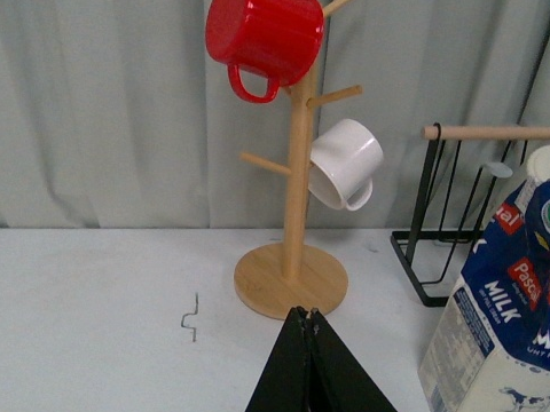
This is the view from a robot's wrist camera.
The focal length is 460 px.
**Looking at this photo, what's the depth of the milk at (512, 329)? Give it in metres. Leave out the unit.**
0.292

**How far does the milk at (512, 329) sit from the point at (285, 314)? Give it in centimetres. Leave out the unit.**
21.3

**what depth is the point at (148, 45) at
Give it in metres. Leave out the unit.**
0.444

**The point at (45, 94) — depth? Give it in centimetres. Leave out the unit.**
46.9

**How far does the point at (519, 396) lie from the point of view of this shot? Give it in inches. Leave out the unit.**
11.7

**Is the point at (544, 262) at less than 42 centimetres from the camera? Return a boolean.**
True

